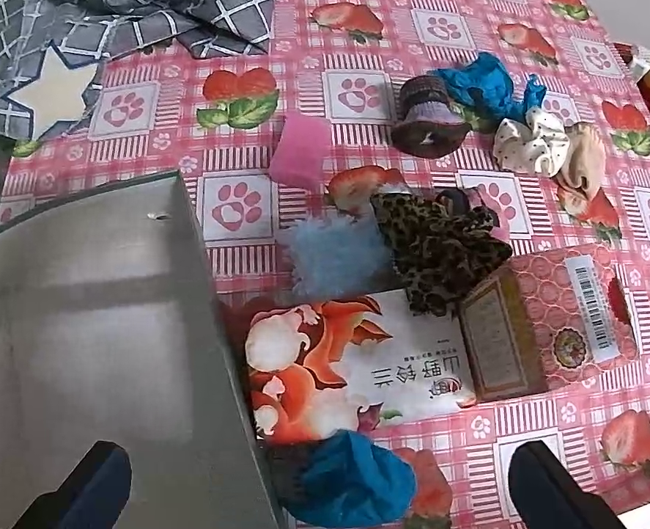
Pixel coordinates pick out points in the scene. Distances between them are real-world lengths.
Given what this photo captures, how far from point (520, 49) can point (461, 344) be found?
424 mm

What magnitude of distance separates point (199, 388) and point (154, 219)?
13.9 cm

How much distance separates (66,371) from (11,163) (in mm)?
239

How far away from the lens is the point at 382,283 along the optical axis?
1.102 ft

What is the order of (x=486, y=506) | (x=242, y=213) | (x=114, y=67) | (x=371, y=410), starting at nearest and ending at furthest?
1. (x=371, y=410)
2. (x=486, y=506)
3. (x=242, y=213)
4. (x=114, y=67)

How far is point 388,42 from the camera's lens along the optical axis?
478 millimetres

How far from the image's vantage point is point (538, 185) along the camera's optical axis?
0.428 meters

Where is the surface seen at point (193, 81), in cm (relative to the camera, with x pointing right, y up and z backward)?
(-13.7, 19.6, -43.7)

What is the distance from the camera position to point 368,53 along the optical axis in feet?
1.537

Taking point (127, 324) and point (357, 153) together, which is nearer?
point (127, 324)

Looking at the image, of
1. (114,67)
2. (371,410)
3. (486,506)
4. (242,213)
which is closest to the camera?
(371,410)

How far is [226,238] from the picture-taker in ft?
1.255

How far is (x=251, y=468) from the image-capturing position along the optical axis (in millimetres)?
235

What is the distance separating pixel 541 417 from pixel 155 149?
17.10 inches

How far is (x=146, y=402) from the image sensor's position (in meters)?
0.325

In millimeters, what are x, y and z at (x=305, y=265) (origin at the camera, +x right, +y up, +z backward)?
(-14, 0, -331)

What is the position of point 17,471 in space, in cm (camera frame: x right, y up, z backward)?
(-24.4, -15.5, -26.7)

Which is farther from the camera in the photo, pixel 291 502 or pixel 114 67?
pixel 114 67

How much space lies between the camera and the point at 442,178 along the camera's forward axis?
0.419m

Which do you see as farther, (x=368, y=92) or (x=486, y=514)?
(x=368, y=92)

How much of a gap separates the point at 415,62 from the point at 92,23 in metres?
0.358

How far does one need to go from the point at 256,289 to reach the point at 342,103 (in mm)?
211

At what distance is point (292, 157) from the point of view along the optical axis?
0.410 metres
